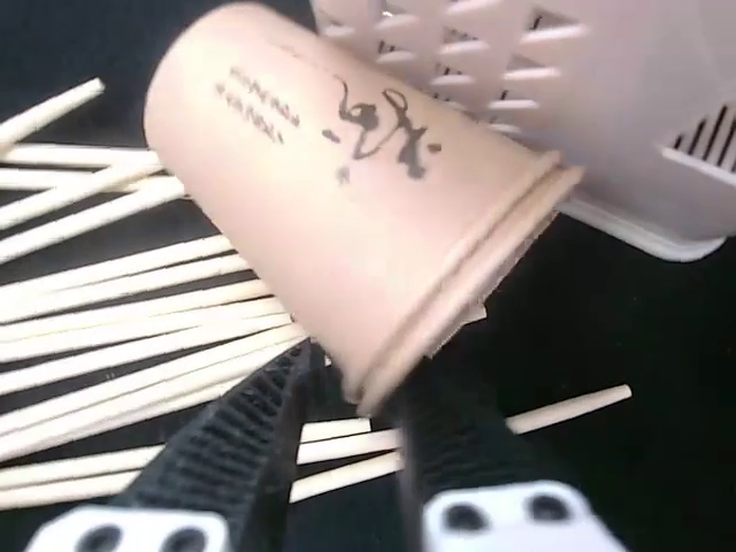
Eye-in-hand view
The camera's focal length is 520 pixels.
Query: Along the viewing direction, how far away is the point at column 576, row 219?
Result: Estimated at 166 millimeters.
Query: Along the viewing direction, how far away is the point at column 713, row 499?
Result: Estimated at 160 millimeters.
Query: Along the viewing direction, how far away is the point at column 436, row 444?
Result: Estimated at 92 millimeters.
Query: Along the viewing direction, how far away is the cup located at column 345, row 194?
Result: Estimated at 113 millimeters.
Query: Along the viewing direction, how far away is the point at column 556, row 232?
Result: Estimated at 166 millimeters.
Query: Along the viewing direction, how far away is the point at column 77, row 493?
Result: Estimated at 161 millimeters.
